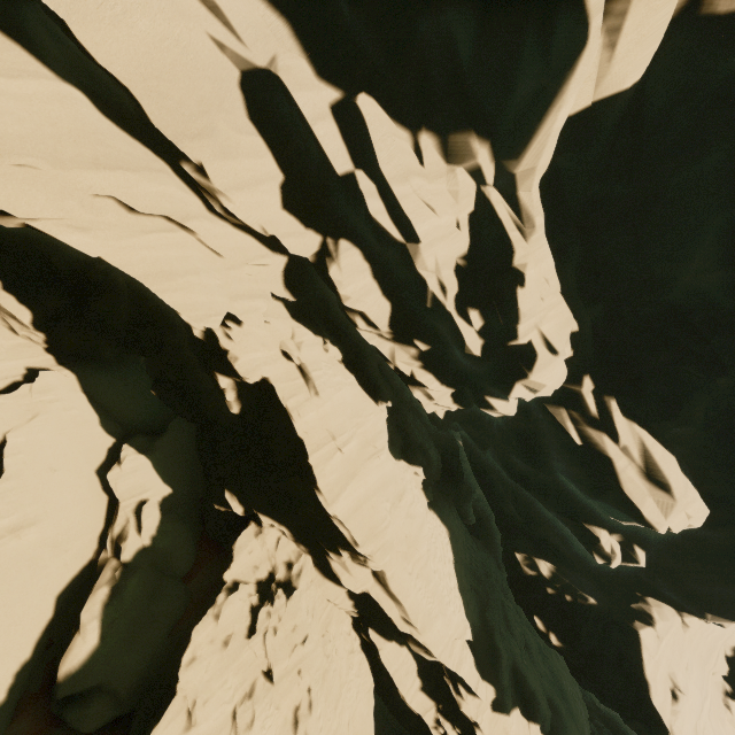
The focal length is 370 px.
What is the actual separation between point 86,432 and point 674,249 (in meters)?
25.4

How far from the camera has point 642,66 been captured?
8.83m

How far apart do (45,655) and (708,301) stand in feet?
85.1

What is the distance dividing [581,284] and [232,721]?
60.9 ft

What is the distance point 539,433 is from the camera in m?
16.8

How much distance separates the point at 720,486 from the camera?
49.5ft

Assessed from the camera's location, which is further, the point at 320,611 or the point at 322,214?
the point at 320,611

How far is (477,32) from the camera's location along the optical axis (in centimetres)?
723

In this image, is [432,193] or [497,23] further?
[432,193]

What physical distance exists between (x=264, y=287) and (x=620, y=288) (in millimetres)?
14390

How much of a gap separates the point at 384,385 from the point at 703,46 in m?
13.6

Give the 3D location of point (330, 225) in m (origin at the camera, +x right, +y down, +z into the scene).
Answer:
(-1.14, -4.32, 11.19)

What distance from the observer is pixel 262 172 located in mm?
9516

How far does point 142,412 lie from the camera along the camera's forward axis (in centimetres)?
1852

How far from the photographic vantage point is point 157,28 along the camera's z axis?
6910mm

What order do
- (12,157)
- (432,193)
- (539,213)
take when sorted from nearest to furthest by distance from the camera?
(12,157) → (432,193) → (539,213)

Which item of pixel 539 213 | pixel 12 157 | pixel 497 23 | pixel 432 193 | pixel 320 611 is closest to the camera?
pixel 12 157

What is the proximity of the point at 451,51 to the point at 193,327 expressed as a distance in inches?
380

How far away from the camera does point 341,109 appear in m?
8.88

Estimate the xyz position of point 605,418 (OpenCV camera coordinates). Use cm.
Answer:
(937, 201, 1445)

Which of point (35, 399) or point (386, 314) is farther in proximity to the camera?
point (35, 399)

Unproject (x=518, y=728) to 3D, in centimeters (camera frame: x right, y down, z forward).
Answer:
(689, 1648, 1677)

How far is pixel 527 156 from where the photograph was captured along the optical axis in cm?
959
